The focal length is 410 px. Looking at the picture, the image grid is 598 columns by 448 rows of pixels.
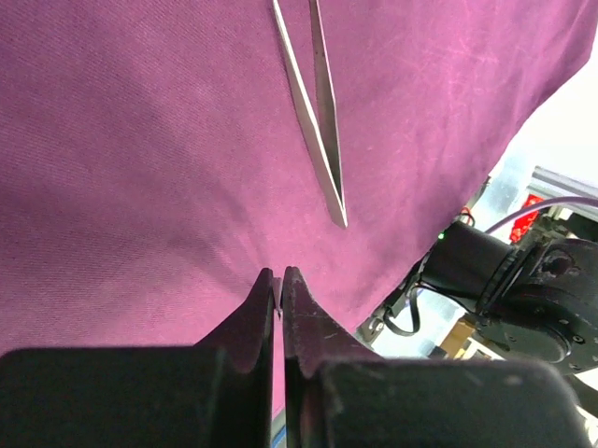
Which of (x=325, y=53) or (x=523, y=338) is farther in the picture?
(x=523, y=338)

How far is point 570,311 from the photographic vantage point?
0.863 ft

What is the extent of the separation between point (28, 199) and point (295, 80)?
0.089m

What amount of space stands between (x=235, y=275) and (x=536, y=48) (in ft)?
1.082

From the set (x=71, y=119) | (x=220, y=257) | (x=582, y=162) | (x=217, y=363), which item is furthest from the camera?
(x=582, y=162)

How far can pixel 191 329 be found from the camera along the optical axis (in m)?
0.168

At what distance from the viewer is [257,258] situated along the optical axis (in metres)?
0.179

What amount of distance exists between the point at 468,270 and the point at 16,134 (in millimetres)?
314

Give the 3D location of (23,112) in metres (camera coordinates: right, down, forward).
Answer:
(-0.059, -0.024, 0.082)

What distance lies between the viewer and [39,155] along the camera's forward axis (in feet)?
0.291

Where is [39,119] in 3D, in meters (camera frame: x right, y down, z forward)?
(-0.057, -0.023, 0.085)

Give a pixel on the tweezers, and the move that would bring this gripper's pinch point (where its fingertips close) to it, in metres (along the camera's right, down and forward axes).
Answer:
(317,112), offset (0.014, -0.062, 0.008)

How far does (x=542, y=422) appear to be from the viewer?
3.1 centimetres

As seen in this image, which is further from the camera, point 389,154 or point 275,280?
point 389,154

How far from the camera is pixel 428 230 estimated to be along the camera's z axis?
1.081 ft

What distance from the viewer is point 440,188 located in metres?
0.322

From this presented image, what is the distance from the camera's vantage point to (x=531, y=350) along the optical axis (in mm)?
294

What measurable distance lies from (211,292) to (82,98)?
0.314ft
